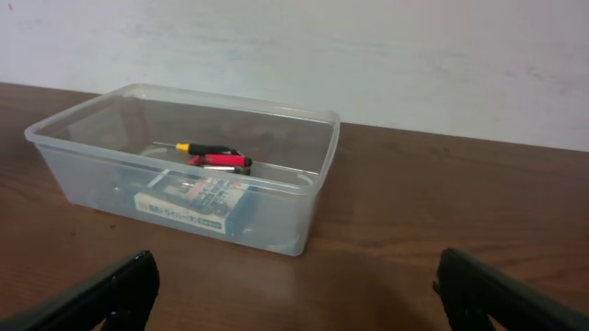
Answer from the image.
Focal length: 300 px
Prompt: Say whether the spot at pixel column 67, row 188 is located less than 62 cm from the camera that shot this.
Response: yes

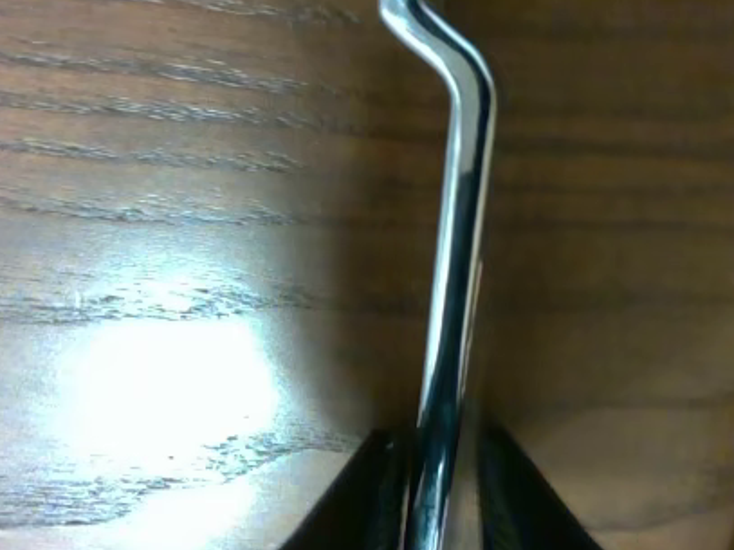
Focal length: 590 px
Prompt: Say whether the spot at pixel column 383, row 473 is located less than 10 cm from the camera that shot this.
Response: yes

